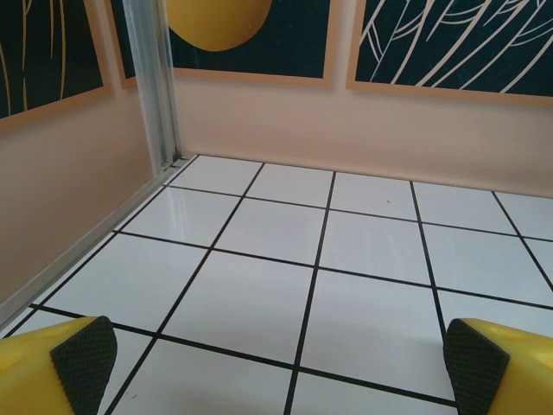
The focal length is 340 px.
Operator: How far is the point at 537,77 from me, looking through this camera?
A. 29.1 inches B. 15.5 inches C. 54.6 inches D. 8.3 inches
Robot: B. 15.5 inches
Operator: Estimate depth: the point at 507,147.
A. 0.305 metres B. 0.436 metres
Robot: B. 0.436 metres
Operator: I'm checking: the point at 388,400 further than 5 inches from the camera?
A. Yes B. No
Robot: A. Yes
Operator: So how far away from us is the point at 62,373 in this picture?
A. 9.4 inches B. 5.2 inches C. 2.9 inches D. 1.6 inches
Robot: C. 2.9 inches
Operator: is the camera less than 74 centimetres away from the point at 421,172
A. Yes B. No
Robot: A. Yes
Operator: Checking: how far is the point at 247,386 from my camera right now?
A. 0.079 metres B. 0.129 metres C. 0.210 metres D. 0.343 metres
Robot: C. 0.210 metres
